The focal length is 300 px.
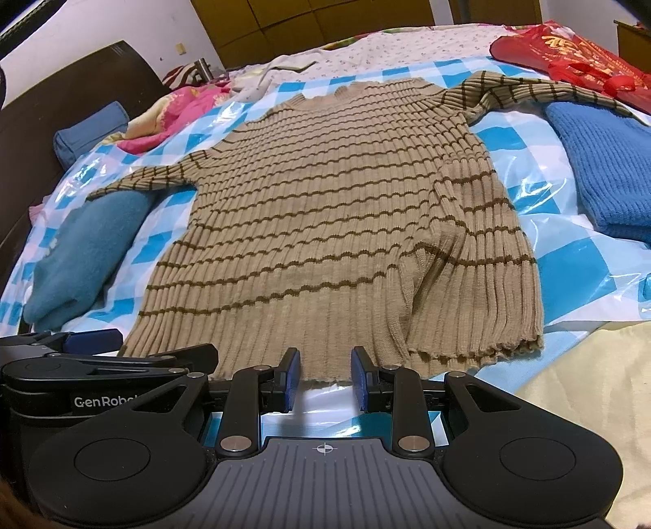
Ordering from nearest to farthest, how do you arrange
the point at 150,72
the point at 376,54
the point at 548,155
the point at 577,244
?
the point at 577,244, the point at 548,155, the point at 376,54, the point at 150,72

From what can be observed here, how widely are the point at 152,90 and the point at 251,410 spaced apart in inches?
67.99

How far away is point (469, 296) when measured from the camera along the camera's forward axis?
16.3 centimetres

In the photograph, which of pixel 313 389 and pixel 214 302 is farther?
pixel 214 302

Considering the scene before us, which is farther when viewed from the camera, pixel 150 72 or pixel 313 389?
pixel 150 72

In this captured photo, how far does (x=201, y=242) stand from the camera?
0.30 m

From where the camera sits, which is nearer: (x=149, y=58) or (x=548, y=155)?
(x=548, y=155)

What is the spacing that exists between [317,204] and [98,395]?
242 millimetres

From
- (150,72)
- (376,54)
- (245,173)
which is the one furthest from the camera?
(150,72)

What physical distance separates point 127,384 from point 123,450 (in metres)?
0.06

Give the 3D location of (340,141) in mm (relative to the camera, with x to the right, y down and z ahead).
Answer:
(19, -167, 342)

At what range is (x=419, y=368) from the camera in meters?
0.14

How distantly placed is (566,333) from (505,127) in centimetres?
27.6

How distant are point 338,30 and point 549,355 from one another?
2.42 meters

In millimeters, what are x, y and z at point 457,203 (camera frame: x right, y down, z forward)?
(93, -53, 194)

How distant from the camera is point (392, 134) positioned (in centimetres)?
32.2

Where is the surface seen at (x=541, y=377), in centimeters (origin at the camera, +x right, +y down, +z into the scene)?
(10.2, 4.6, 11.0)

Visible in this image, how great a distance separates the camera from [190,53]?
1.58 m

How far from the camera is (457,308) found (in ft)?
0.53

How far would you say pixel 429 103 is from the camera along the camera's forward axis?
34.9 centimetres

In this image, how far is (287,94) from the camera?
1.785ft

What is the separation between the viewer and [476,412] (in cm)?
6.4

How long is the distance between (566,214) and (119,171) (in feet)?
3.14
